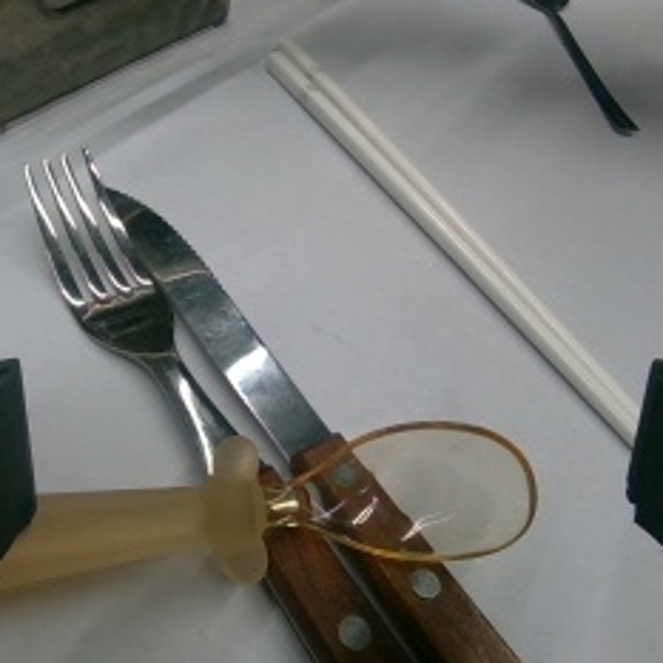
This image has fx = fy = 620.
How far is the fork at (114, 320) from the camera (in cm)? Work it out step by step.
Actual size ≈ 2.2 cm
Edge pixels: (89, 334), (162, 296)
Apparent size = sqrt((162 - 89)^2 + (334 - 296)^2) = 82 px
Depth = focal length * actual size / apparent size = 620 * 2.2 / 82 = 16.6 cm
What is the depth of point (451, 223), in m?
0.211
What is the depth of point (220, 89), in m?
0.247
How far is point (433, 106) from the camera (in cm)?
26.6
